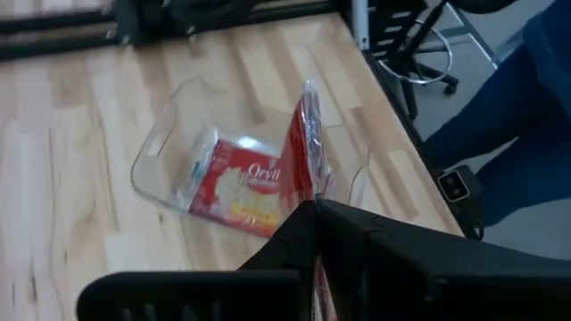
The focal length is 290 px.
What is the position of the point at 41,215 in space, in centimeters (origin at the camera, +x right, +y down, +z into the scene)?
(-31.3, 6.6, 36.3)

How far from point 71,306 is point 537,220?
70.59 inches

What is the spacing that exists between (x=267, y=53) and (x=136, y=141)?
29.8 cm

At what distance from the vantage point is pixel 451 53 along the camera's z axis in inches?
69.21

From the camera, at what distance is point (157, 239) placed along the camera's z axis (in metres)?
0.374

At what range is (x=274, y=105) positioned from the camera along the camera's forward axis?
1.680 ft

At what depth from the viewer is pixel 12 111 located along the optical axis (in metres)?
0.415

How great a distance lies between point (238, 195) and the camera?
366mm

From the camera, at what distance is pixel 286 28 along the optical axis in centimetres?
62.0

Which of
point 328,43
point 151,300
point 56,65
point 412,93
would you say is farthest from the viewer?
point 412,93

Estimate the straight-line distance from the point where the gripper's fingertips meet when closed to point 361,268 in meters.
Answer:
0.051

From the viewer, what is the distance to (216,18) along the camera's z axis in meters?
0.558

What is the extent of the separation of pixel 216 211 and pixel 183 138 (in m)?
0.156

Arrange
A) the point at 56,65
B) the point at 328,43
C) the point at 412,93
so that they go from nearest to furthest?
1. the point at 56,65
2. the point at 328,43
3. the point at 412,93

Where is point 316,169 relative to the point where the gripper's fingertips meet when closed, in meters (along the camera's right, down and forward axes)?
(0.001, -0.017, 0.006)

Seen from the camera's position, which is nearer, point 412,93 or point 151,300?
point 151,300

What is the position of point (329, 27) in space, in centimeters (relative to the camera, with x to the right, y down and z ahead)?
(9.3, -30.7, 64.6)

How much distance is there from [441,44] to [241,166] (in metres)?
1.867

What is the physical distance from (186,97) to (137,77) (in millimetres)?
91

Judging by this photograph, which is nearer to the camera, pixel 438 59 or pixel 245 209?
pixel 245 209

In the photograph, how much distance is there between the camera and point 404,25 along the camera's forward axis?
72.7cm

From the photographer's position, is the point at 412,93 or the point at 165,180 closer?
the point at 165,180

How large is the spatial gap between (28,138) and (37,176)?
6.5 cm

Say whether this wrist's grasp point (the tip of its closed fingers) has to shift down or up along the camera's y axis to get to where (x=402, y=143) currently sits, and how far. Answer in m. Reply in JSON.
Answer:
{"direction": "up", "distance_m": 0.055}

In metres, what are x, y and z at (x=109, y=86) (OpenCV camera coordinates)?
(-0.291, -0.125, 0.466)

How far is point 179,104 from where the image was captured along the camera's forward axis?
18.87 inches

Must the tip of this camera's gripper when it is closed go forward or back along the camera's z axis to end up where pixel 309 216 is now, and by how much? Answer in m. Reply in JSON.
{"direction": "back", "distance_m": 0.022}
